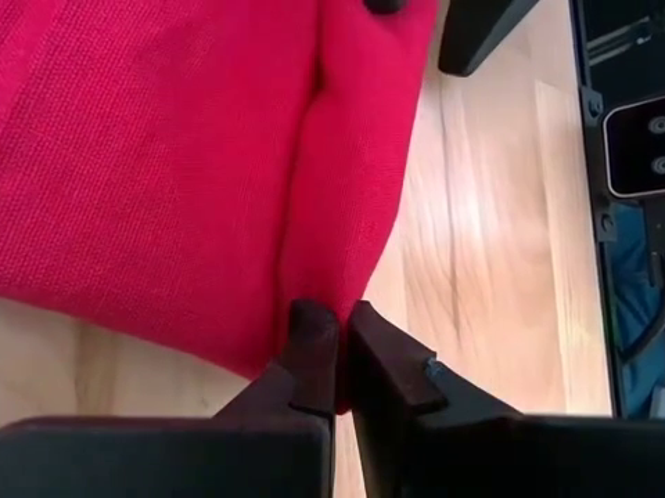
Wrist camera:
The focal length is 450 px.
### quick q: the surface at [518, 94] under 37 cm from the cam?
Yes

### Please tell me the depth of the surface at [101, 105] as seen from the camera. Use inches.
Roughly 3.5 in

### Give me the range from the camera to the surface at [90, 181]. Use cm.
Roughly 8.7 cm

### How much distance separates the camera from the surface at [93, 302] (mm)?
Roughly 85 mm

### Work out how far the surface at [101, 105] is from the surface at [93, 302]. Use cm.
Roughly 4.0 cm

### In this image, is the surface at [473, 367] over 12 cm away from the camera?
Yes

